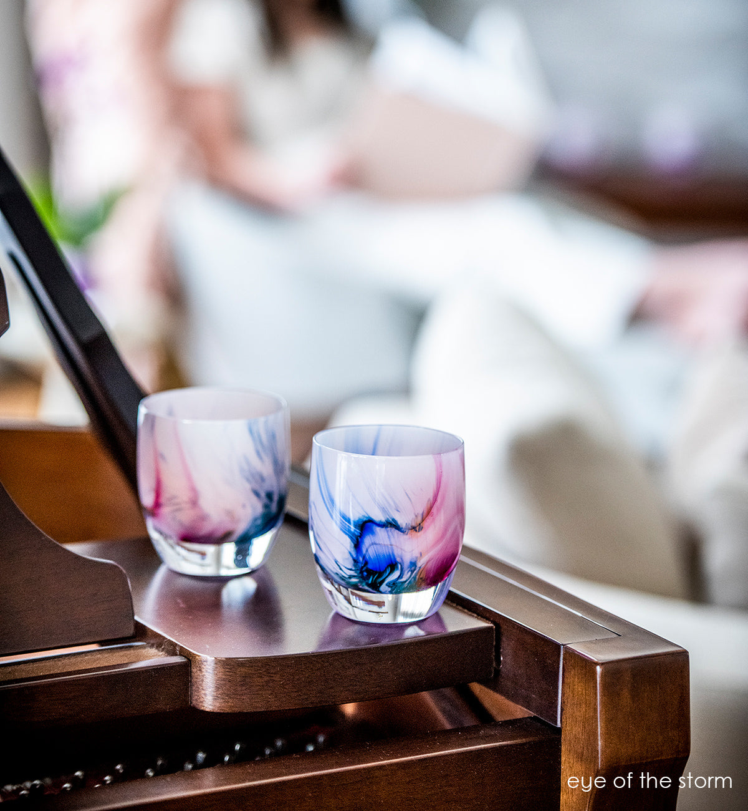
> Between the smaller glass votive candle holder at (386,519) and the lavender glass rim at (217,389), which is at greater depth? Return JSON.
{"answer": "lavender glass rim"}
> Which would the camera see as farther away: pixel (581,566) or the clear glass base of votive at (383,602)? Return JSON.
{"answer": "pixel (581,566)"}
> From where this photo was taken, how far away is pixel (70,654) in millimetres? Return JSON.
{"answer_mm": 571}
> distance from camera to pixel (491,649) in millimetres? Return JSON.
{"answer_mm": 605}
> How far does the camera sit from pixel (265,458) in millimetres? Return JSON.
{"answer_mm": 644}
